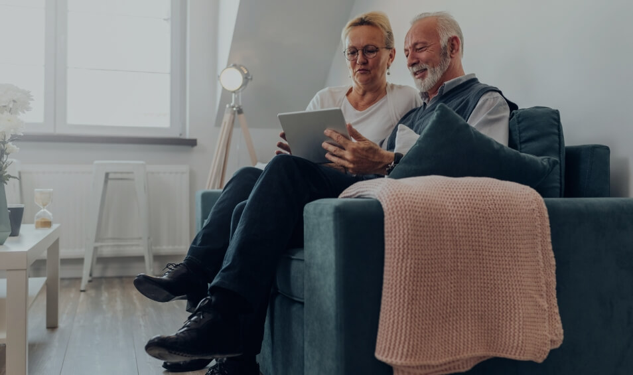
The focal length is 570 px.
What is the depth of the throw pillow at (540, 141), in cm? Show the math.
Edges: (543, 106), (543, 197)
Actual size ≈ 25.8 cm
Apparent size = 197 - 106 = 91 px
Distance = focal length * actual size / apparent size = 570 * 25.8 / 91 = 161.6 cm
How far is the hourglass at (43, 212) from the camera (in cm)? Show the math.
Edges: (43, 188), (43, 228)
Actual size ≈ 17.9 cm
Apparent size = 228 - 188 = 40 px
Distance = focal length * actual size / apparent size = 570 * 17.9 / 40 = 255.1 cm
